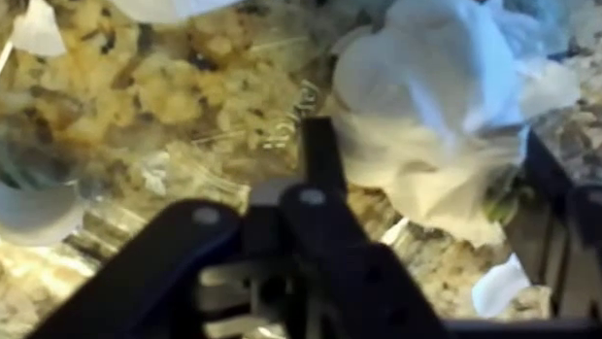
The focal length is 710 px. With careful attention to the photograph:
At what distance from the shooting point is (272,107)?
183 millimetres

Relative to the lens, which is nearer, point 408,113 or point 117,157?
point 408,113

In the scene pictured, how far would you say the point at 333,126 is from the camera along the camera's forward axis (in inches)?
6.24

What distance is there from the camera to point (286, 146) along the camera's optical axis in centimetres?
18.8

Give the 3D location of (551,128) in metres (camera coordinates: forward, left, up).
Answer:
(0.190, -0.066, 0.011)

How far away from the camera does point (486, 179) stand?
152 mm

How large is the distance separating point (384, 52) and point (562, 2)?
5.8 centimetres

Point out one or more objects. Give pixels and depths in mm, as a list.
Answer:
- garlic (430, 80): 146 mm

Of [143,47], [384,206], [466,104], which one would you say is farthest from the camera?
[384,206]

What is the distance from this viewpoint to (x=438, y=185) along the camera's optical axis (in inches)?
6.07

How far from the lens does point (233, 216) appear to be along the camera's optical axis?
12.2 cm

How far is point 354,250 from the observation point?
0.105 meters

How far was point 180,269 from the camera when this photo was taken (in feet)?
0.347

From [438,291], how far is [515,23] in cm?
8.0

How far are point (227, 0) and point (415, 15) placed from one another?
40 millimetres

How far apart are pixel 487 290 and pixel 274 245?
10.5cm

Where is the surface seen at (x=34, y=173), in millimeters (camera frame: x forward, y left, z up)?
(186, 70, -1)

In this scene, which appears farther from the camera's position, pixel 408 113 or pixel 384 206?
pixel 384 206
